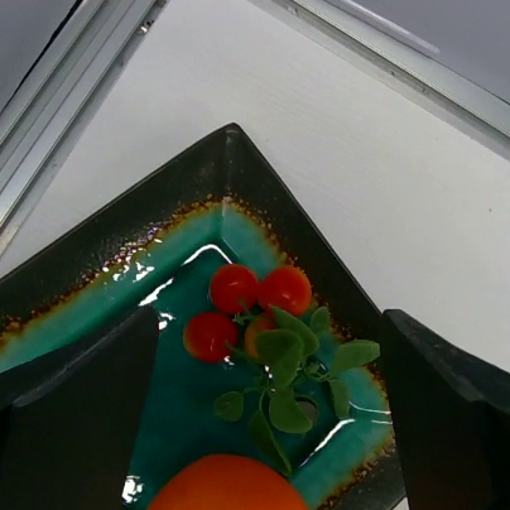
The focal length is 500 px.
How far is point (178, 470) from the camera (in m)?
0.246
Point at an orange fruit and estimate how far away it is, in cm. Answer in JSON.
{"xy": [229, 506], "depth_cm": 20.1}
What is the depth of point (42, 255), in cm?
25.0
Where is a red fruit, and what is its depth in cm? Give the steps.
Location: (208, 332)
Opposite edges: (195, 357), (223, 315)
Apparent span = sqrt((223 - 195)^2 + (357 - 315)^2) = 50 px
Actual span ≈ 2.6 cm
Depth = focal length * actual span / apparent span = 500 * 2.6 / 50 = 26.0 cm
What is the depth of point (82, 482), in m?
0.092
